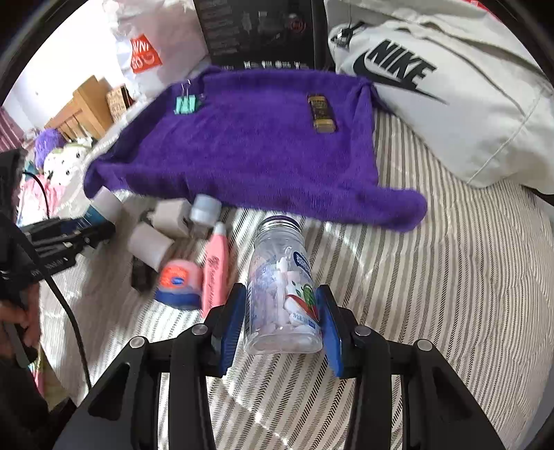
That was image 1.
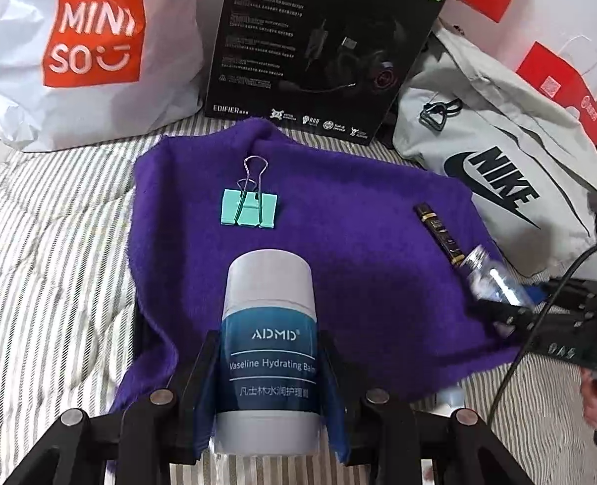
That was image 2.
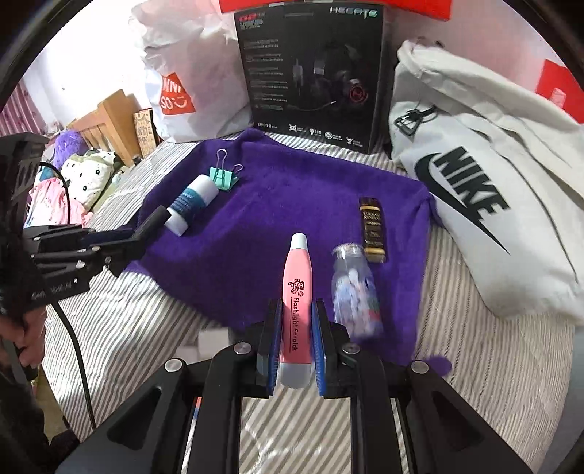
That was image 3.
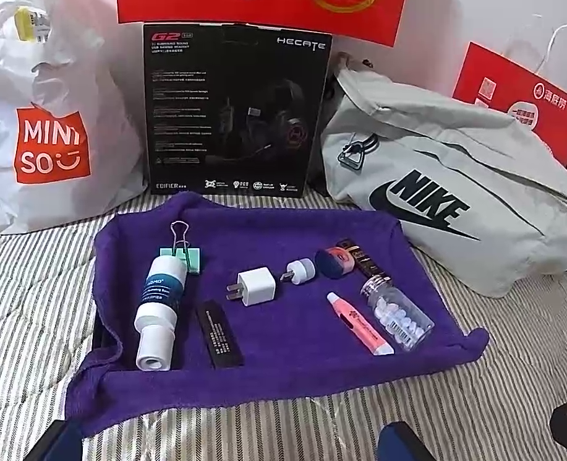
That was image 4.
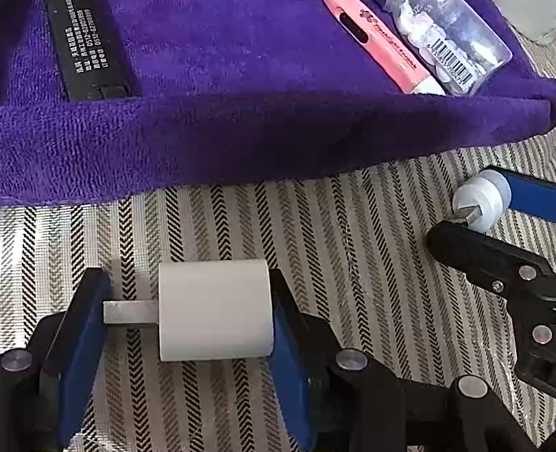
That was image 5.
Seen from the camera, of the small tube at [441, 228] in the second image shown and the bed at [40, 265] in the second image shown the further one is the small tube.
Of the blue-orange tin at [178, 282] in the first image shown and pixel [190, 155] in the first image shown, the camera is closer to the blue-orange tin at [178, 282] in the first image shown.
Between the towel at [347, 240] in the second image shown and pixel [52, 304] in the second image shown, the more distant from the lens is the towel at [347, 240] in the second image shown.
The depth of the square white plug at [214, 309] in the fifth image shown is 10.0 centimeters.
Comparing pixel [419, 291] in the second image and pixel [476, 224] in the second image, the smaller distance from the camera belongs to pixel [419, 291] in the second image.
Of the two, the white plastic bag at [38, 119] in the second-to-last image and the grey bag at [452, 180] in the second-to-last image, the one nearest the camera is the white plastic bag.
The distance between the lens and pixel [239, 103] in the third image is 32.4 centimeters.
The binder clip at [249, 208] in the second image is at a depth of 22.9 centimeters.
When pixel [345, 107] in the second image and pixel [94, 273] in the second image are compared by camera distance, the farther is pixel [345, 107] in the second image.
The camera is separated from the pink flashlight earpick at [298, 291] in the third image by 11.9 centimeters.
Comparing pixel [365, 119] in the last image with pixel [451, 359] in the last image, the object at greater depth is pixel [451, 359] in the last image.
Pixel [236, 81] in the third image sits 28.5 centimeters from the camera.
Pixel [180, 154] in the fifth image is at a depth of 11.7 centimeters.
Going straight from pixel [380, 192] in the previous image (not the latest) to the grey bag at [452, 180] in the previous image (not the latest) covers 9.4 centimeters.
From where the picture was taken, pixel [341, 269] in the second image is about 23.8 centimeters away.
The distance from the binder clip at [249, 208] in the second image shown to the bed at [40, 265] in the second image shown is 17.1 centimeters.
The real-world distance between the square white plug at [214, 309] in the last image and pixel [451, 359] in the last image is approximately 10.9 centimeters.
